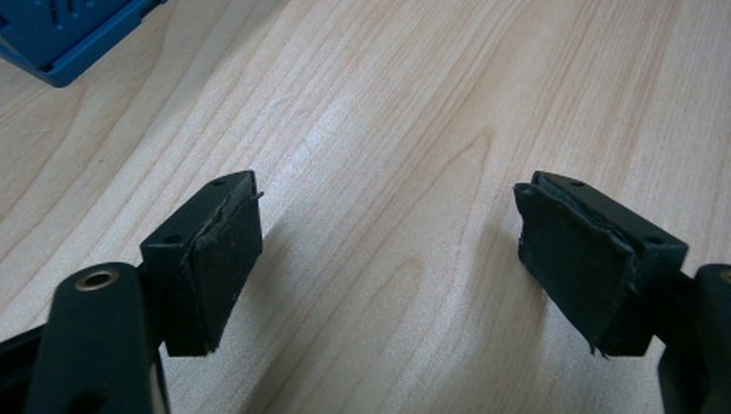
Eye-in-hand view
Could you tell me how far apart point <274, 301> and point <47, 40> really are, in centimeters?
They're about 11.2 cm apart.
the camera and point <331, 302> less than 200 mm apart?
yes
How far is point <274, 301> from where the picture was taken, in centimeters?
About 9.8 cm from the camera.
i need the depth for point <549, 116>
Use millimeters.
Roughly 123 mm from the viewpoint.
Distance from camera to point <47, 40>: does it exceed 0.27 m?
no
